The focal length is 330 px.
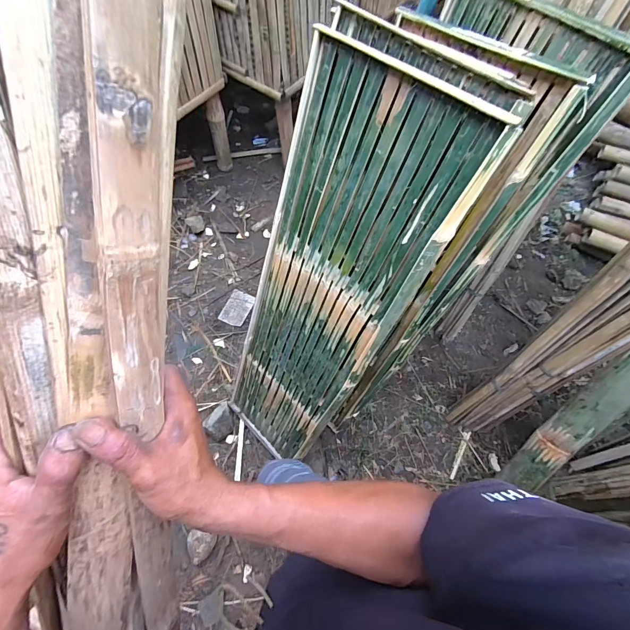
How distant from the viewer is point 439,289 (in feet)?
2.696

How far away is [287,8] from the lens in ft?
4.368

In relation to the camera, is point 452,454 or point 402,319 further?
point 452,454

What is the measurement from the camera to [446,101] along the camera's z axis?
512 millimetres

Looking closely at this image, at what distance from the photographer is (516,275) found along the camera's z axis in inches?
71.00

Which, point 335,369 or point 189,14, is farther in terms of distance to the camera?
point 189,14

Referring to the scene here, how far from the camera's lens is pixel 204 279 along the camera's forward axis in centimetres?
174.4

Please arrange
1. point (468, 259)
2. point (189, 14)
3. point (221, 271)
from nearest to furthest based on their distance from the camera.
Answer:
point (468, 259) → point (189, 14) → point (221, 271)

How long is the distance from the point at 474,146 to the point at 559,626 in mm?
553

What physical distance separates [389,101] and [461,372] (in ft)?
4.197

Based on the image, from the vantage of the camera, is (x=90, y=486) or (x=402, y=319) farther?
(x=402, y=319)

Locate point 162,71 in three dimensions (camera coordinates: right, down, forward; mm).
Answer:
(-84, -134, 184)

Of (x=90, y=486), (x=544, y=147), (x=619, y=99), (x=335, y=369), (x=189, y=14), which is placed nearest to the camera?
(x=90, y=486)

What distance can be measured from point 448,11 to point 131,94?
789 mm

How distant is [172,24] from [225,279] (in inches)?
62.97

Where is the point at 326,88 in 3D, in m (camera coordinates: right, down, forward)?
(0.021, -0.418, 0.617)

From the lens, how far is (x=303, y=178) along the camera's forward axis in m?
0.718

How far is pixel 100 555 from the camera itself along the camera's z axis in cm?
26.4

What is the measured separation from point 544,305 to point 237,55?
1970 millimetres

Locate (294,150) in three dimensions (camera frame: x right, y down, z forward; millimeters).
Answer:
(-44, -348, 705)

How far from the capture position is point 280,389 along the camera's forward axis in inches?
44.65

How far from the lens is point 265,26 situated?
1.382 m

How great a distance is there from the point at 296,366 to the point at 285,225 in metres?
0.436
